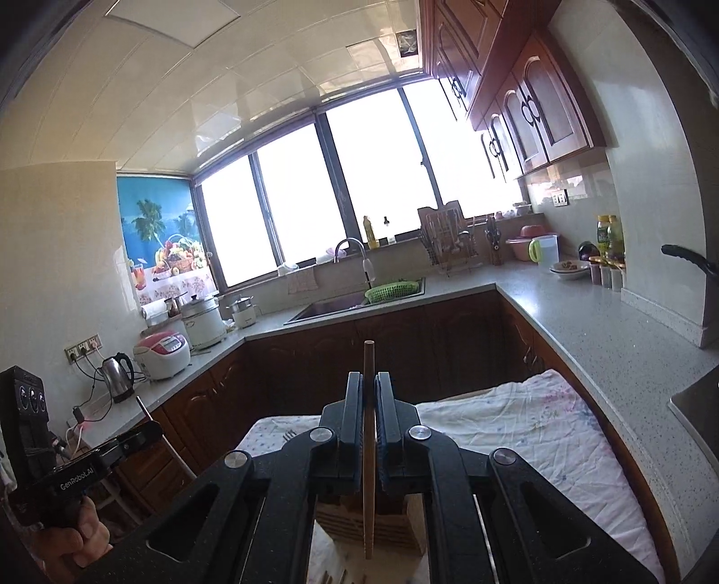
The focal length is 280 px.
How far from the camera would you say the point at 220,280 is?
2.294 m

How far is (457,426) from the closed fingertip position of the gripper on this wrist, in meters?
0.440

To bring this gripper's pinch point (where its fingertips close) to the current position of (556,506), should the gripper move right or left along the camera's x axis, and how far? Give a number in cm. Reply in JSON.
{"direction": "right", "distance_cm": 4.5}

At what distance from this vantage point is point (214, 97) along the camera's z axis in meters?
1.114

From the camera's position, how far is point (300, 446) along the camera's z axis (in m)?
0.071

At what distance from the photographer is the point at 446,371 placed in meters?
1.348

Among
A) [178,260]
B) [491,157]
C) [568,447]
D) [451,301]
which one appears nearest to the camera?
[568,447]

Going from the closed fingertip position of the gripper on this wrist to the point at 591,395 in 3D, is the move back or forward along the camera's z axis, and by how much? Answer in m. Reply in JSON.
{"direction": "forward", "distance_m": 0.247}

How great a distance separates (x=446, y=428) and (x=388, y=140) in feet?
6.349

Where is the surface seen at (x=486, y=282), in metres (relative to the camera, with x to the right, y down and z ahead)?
(0.568, -0.120, 1.208)

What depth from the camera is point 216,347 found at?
148.1 centimetres

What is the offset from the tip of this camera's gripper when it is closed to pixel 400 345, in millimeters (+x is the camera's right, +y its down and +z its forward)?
(172, 146, 1231)

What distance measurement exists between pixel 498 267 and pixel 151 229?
2.424 metres

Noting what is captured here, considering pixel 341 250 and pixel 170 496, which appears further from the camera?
pixel 341 250

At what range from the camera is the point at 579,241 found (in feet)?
3.556

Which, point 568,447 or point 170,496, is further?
point 170,496

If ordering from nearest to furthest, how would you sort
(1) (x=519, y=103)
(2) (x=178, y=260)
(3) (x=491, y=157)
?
(1) (x=519, y=103)
(3) (x=491, y=157)
(2) (x=178, y=260)

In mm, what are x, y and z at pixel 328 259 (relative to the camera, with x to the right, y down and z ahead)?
(-256, -344, 1916)

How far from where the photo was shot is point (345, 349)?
1428 millimetres

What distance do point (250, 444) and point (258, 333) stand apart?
1.023 m

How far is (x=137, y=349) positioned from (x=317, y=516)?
4.406ft

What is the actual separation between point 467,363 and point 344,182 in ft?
4.915

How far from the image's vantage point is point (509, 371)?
3.931 feet

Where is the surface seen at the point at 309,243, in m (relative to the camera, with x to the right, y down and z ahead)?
(-0.437, -0.508, 2.104)

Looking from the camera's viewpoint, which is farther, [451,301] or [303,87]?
[303,87]

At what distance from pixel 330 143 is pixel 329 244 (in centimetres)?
80.3

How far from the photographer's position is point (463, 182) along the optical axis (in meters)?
1.721
